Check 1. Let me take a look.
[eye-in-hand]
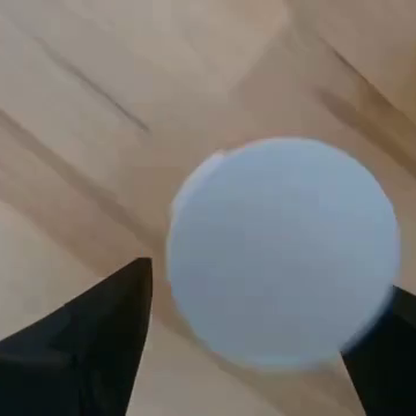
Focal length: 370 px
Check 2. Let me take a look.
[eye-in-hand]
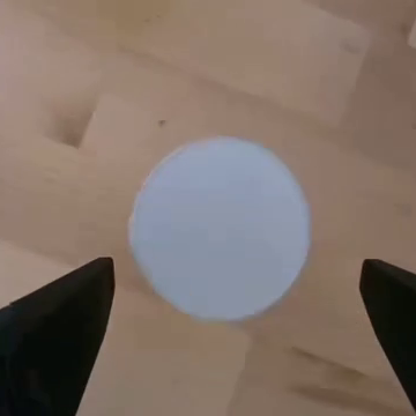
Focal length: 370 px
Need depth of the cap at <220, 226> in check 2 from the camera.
It's roughly 90mm from the lens.
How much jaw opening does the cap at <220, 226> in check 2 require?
About 43mm.
